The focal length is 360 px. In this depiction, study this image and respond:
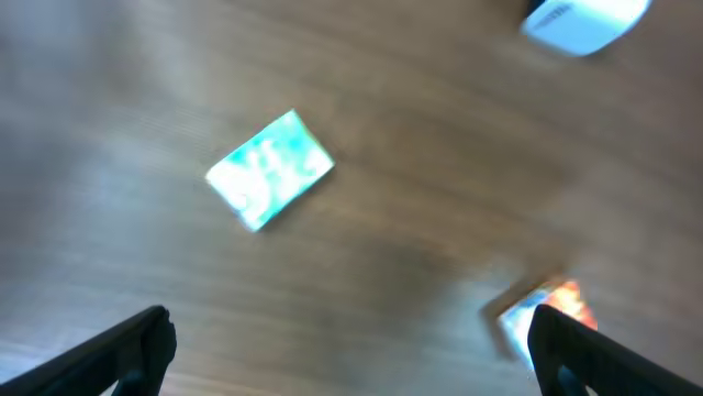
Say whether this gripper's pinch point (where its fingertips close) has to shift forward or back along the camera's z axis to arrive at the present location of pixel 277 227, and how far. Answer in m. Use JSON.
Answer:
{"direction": "forward", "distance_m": 0.180}

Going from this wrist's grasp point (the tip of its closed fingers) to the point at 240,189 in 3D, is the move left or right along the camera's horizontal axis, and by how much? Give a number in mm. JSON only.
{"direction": "left", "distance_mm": 76}

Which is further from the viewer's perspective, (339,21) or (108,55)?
(339,21)

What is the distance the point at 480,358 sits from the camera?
31.8 centimetres

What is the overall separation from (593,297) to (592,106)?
19.8cm

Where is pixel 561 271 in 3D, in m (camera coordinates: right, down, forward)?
(0.205, 0.071, 0.348)

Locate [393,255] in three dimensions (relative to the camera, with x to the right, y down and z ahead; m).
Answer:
(0.034, 0.048, 0.301)

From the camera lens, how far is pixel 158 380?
88 mm

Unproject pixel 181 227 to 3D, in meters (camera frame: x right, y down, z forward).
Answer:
(-0.124, 0.021, 0.257)

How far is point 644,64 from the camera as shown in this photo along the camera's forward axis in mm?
395

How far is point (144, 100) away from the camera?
0.26m

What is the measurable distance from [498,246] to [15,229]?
369 mm

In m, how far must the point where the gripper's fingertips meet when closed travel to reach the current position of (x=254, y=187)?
0.17

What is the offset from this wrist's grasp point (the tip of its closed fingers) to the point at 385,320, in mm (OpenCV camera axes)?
(27, 67, 200)

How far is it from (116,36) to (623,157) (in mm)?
482

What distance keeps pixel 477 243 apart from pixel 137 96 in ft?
0.98

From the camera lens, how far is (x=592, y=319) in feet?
1.17

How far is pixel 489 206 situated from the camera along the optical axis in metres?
0.33

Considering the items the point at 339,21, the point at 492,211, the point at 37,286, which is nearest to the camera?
the point at 37,286

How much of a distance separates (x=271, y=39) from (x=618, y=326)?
434mm

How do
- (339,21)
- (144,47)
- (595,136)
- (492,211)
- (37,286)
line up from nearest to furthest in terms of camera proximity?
(37,286) → (144,47) → (339,21) → (492,211) → (595,136)

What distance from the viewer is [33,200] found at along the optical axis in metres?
0.23

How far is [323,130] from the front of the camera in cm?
29.0

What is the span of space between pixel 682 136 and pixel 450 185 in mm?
309

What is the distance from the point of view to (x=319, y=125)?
28.9 cm

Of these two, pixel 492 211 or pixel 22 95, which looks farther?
pixel 492 211
